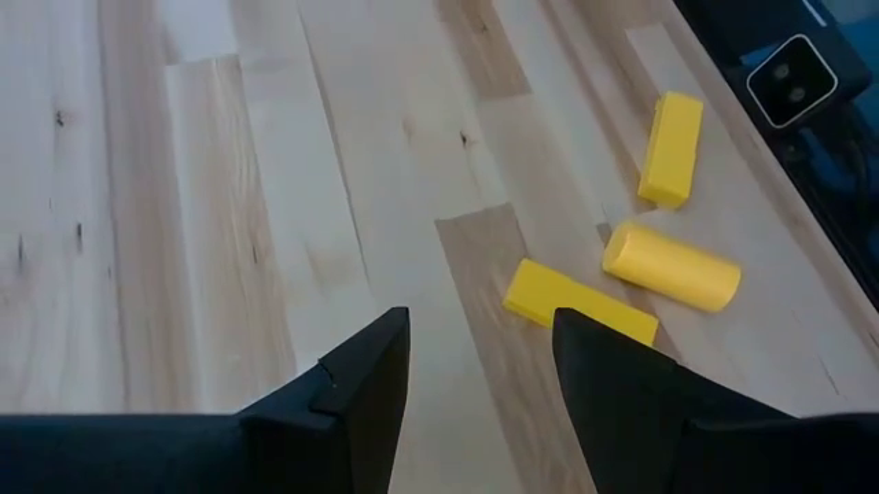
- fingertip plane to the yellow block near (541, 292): 10.7 cm.
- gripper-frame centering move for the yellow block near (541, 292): Right: 3.9 cm; down: 4.1 cm.
